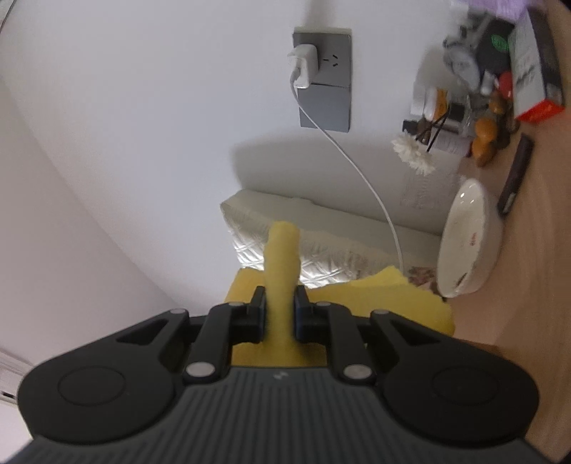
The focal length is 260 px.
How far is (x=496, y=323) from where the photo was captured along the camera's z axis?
0.15 meters

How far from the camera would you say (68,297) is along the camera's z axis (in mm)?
1417

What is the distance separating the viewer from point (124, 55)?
16.24 inches

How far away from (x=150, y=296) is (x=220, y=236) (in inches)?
67.92

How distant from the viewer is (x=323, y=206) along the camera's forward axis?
57.2 cm

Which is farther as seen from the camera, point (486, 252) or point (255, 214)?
point (255, 214)

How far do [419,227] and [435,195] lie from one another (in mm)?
192

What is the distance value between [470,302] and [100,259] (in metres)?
2.07

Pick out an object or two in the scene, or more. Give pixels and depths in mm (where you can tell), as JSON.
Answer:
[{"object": "wooden tabletop", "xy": [528, 268]}, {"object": "wall socket", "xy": [323, 75], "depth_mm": 344}, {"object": "white bowl", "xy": [468, 243], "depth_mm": 251}, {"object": "dark remote", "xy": [516, 175]}, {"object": "white charger cable", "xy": [360, 171]}]

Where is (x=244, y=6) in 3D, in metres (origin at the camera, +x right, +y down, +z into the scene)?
(-0.048, -0.329, 0.287)

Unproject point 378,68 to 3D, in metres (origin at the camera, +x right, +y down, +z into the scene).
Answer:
(0.142, -0.229, 0.305)

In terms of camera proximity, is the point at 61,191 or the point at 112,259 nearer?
the point at 61,191

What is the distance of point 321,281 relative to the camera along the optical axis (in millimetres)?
548

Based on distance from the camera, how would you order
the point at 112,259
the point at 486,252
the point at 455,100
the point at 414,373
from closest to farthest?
the point at 414,373 → the point at 486,252 → the point at 455,100 → the point at 112,259

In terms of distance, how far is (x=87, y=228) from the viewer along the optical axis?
1495 mm

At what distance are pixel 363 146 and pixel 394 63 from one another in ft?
0.52

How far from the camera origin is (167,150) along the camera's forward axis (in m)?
0.63

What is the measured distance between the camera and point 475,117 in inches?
8.26
